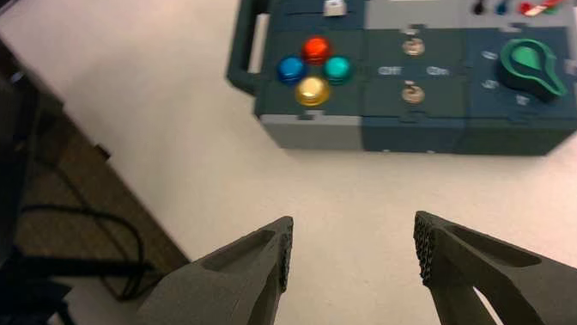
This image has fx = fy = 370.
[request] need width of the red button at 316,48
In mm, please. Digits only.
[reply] 28
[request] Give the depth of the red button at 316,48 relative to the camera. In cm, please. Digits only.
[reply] 36.8
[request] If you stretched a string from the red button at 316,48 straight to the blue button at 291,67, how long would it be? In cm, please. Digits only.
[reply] 3.2
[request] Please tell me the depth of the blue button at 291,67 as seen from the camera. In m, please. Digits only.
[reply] 0.365
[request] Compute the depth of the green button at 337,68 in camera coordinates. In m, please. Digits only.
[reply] 0.358
